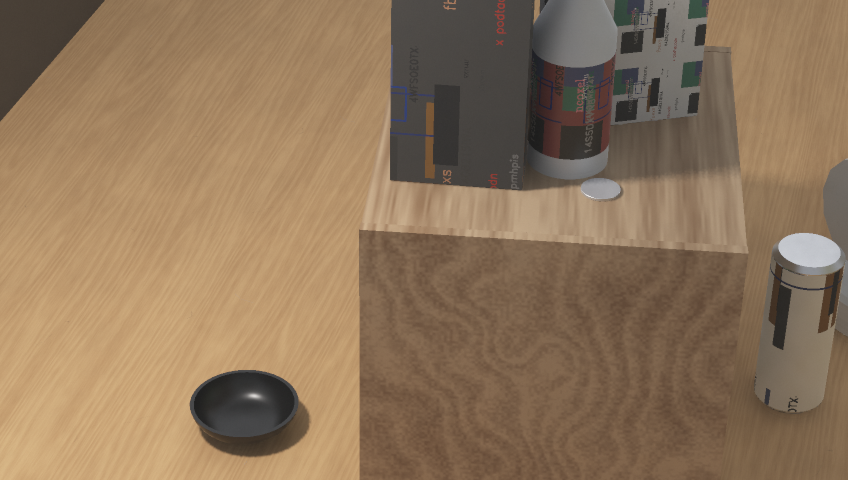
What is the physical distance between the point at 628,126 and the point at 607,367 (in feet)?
0.577

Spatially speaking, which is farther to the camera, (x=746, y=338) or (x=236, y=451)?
(x=746, y=338)

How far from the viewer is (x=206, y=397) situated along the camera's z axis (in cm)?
150.6

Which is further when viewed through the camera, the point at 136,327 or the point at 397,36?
the point at 136,327

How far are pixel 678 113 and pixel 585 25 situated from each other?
149 millimetres

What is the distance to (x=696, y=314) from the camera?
1.270 m

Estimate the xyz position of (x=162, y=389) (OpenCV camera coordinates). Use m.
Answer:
(-0.199, 0.114, 1.535)

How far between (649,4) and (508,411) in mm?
283

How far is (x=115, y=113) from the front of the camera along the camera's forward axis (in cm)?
188.3

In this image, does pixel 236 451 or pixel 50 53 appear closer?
pixel 236 451

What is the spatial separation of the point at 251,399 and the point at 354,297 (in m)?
0.161

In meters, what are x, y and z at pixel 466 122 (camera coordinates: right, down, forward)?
(0.027, -0.074, 1.276)

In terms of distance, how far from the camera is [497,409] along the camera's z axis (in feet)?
4.350

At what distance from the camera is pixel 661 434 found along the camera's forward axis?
1.325 meters

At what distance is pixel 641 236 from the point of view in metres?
1.257

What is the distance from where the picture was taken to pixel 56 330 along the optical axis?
5.237 ft

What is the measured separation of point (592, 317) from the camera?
1279 mm
